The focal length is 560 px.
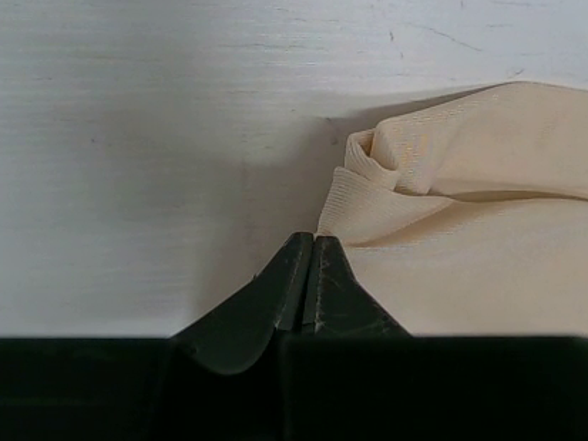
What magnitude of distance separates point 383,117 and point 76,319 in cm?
13.5

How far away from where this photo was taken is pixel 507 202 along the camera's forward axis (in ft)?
0.72

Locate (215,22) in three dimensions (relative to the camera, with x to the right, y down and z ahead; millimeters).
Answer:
(-23, -58, 162)

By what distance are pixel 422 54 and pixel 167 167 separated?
0.09 metres

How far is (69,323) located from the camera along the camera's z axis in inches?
8.47

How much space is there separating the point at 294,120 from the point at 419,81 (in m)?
0.04

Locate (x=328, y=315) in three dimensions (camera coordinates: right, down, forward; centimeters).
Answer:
(0.6, 1.5, 9.1)

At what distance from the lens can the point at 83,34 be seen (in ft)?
0.52

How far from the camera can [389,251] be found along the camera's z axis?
210mm

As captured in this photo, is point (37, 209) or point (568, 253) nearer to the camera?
point (37, 209)

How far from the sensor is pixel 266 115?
183mm

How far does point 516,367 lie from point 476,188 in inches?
7.45

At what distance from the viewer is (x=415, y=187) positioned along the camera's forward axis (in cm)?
19.9

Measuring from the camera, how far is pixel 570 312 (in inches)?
10.11

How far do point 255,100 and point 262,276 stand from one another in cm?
8.2

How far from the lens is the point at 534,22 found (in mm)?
182

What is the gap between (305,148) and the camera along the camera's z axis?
0.19 metres

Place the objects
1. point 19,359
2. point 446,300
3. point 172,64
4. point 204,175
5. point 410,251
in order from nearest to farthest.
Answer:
point 19,359 → point 172,64 → point 204,175 → point 410,251 → point 446,300

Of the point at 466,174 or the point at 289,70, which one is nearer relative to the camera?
the point at 289,70

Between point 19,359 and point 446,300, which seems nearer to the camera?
point 19,359

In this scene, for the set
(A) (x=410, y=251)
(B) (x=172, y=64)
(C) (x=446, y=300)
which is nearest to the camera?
(B) (x=172, y=64)

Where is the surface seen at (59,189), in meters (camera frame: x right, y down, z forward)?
(-0.075, -0.010, 0.183)

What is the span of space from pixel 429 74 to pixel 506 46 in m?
0.03
